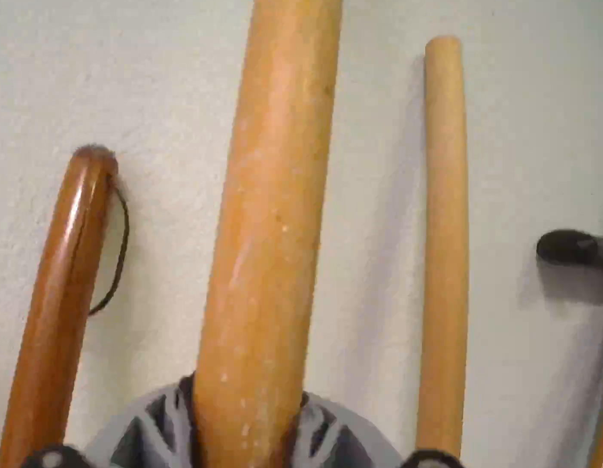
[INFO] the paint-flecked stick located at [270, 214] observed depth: 10.8 cm.
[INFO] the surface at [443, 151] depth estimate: 31.9 cm.
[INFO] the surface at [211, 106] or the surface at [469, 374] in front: The surface at [211, 106].
